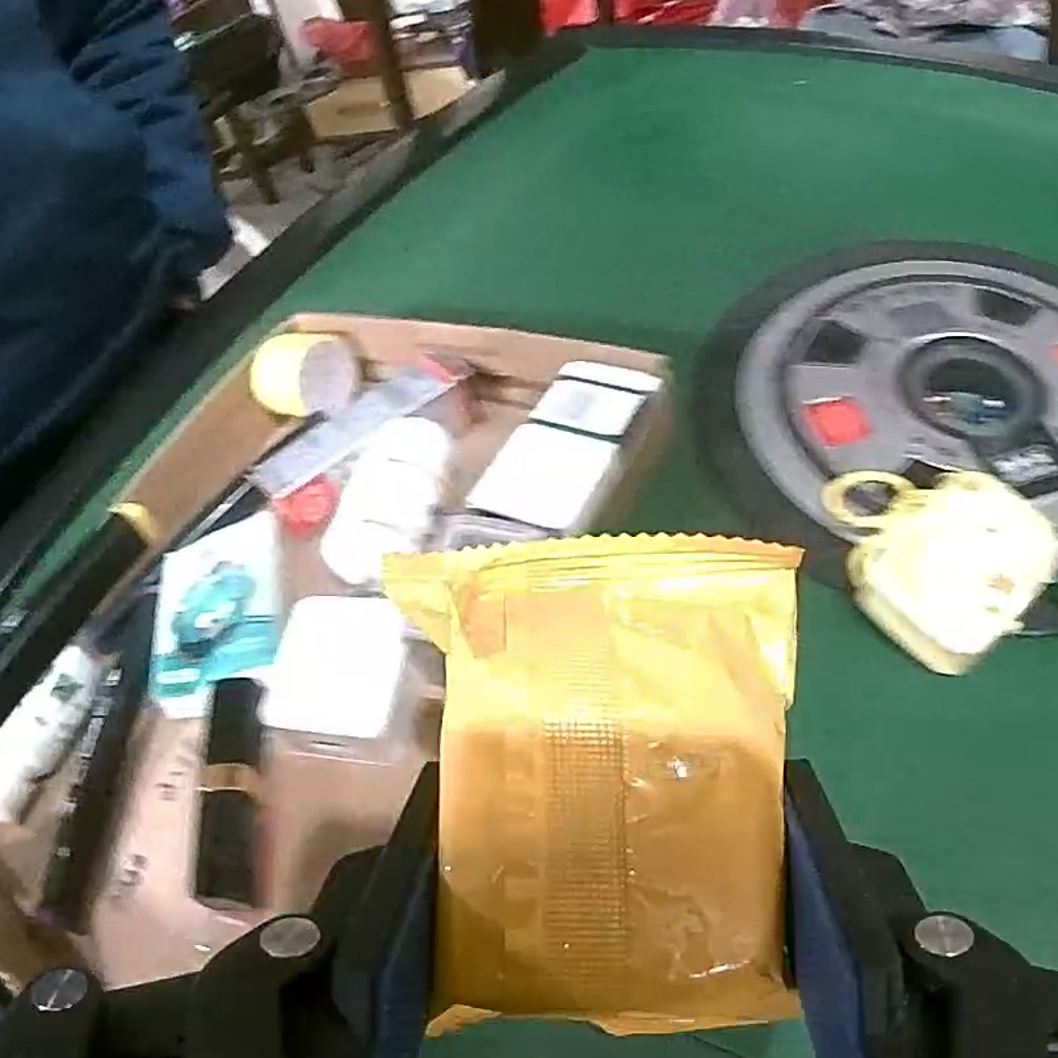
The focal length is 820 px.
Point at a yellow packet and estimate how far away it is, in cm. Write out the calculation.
Location: (620, 674)
Opposite edges: (443, 784), (780, 784)
Size in pixels = 780 - 443 = 337 px
True size ≈ 4.2 cm
Distance from the camera = focal length · true size / size in pixels = 820 · 4.2 / 337 = 10.2 cm
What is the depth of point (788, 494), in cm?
29.7
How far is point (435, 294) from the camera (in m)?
0.42
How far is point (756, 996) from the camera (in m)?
0.09
